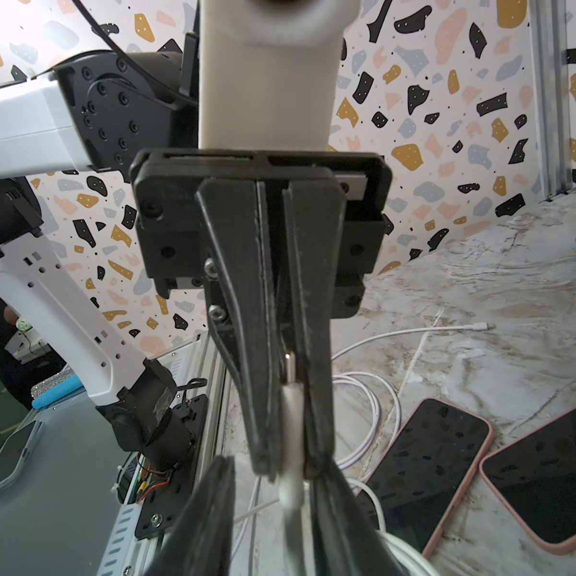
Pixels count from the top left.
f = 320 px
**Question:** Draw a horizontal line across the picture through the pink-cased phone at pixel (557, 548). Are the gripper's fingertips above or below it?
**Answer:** In the picture, the gripper's fingertips are above the pink-cased phone at pixel (557, 548).

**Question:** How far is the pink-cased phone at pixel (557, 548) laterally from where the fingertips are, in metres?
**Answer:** Lining my fingers up with the pink-cased phone at pixel (557, 548) takes a sideways move of 0.20 m right.

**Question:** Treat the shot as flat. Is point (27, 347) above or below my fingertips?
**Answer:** In the shot, point (27, 347) is above the fingertips.

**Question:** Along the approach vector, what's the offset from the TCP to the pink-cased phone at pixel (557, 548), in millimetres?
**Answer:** Ignoring sideways offset, the pink-cased phone at pixel (557, 548) is ahead of the fingertips along the tool axis by 68 mm.

